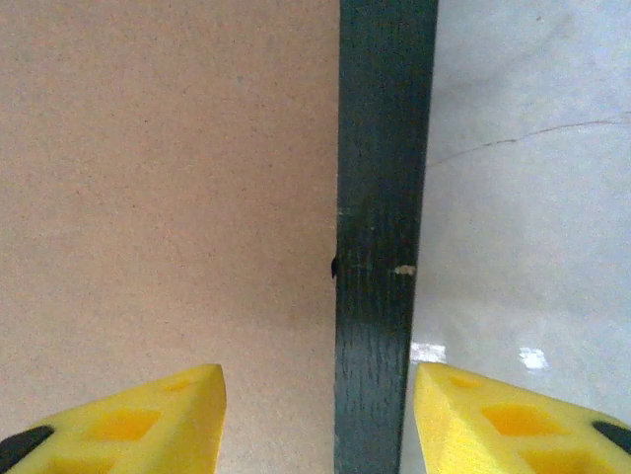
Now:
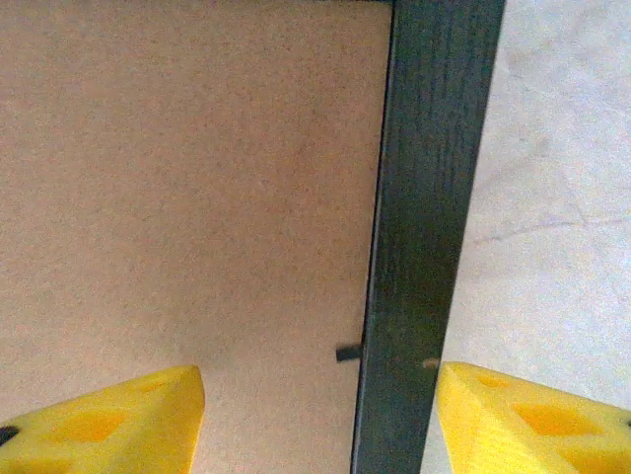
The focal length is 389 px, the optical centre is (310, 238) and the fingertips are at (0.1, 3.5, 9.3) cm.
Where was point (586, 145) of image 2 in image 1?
[620, 20]
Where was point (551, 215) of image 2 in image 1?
[578, 110]
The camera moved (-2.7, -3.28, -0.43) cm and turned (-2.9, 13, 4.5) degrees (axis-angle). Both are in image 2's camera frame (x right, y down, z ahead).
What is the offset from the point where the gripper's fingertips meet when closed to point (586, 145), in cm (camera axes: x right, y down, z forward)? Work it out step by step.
Match in image 1: (620, 20)
Lens distortion: small
Corrected for the turn = (620, 20) rotated by (2.9, -13, -4.5) degrees = (487, 6)
Disparity in y = 6 - 145 = -139 px
Pixels from centre = 6 - 238 = -232 px
Depth = (focal length * move down - pixels from centre * move ahead) / disparity = (389 * (-3.28) - (-232) * (-0.43)) / (-139) = (-1275.92 - 99.76) / (-139) = -1375.68 / (-139) = 9.9 cm
Right of the camera = (x - centre x) * depth / focal length = (586 - 310) * 9.9 / 389 = 7.0 cm
Down from the camera = (y - centre y) * depth / focal length = (145 - 238) * 9.9 / 389 = -2.4 cm
From the fingertips = (right, down, depth) - fingertips = (7.0, -2.4, 9.9) - (0.1, 3.5, 9.3) = (6.9, -5.9, 0.6) cm
Would closing now pinch that exact spot? no
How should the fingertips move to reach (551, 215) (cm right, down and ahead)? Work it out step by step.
Match in image 1: (578, 110)
Lens distortion: small
Corrected for the turn = (578, 110) rotated by (2.9, -13, -4.5) degrees = (457, 88)
Disparity in y = 88 - 215 = -127 px
Pixels from centre = 88 - 238 = -150 px
Depth = (focal length * move down - pixels from centre * move ahead) / disparity = (389 * (-3.28) - (-150) * (-0.43)) / (-127) = (-1275.92 - 64.5) / (-127) = -1340.42 / (-127) = 10.6 cm
Right of the camera = (x - centre x) * depth / focal length = (551 - 310) * 10.6 / 389 = 6.6 cm
Down from the camera = (y - centre y) * depth / focal length = (215 - 238) * 10.6 / 389 = -0.6 cm
From the fingertips = (right, down, depth) - fingertips = (6.6, -0.6, 10.6) - (0.1, 3.5, 9.3) = (6.5, -4.1, 1.3) cm
Would closing now pinch that exact spot? no
